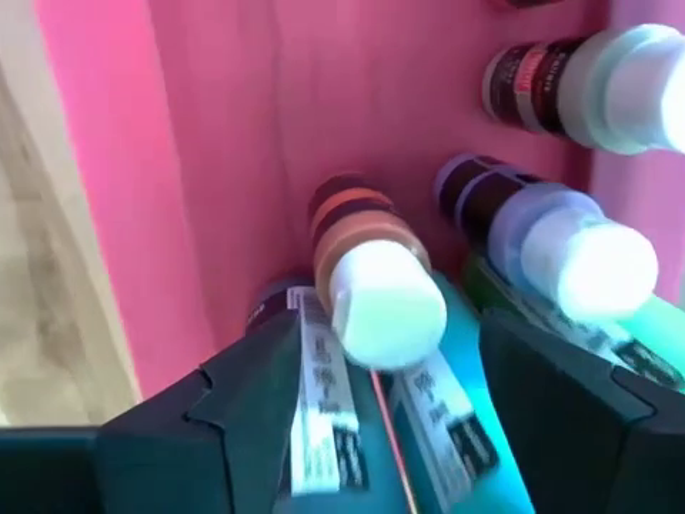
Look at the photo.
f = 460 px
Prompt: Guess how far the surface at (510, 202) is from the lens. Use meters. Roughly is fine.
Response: about 0.14 m

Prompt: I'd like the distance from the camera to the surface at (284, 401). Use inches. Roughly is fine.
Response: about 3 in

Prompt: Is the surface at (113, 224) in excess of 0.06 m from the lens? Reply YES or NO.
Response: YES

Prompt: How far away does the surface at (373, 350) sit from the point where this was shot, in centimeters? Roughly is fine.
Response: about 11 cm

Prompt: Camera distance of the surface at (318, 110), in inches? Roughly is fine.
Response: about 7 in

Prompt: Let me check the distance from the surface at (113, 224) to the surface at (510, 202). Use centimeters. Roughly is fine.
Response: about 12 cm

